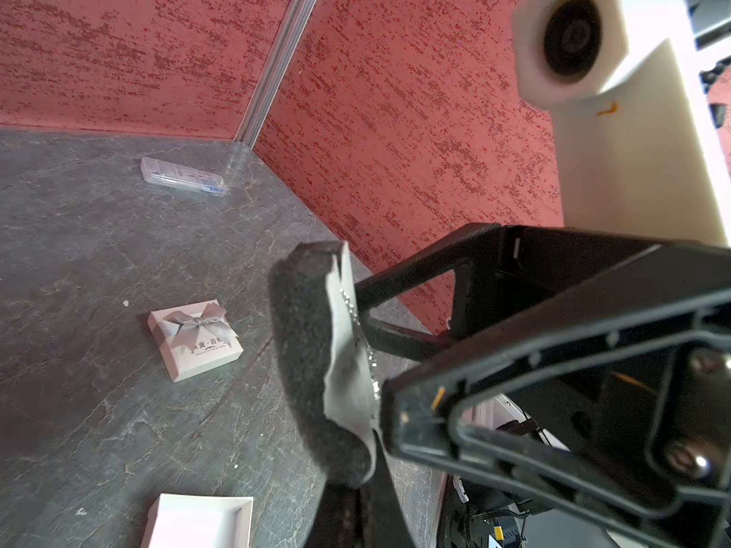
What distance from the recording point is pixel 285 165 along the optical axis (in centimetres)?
76.9

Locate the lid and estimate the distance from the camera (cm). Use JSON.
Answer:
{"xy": [196, 339], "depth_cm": 32.8}

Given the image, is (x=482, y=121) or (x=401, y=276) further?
(x=482, y=121)

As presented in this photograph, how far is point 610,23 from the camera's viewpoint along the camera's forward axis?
8.2 centimetres

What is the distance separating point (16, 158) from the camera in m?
0.359

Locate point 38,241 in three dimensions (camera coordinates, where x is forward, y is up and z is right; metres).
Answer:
(0.316, 0.032, -0.346)

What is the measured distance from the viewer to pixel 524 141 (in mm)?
574

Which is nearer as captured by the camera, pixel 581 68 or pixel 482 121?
pixel 581 68

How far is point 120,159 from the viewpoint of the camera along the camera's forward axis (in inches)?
18.16

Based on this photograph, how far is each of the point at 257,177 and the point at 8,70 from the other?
0.369 m

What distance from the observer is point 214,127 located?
27.16 inches

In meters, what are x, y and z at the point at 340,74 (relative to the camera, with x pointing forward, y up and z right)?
(0.658, 0.402, -0.055)

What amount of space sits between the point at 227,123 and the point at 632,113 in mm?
792

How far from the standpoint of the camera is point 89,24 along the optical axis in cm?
39.3

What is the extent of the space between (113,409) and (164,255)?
19.4 cm

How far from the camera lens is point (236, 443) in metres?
0.312

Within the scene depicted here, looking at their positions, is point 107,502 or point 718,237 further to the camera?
point 107,502

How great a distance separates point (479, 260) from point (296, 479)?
308mm
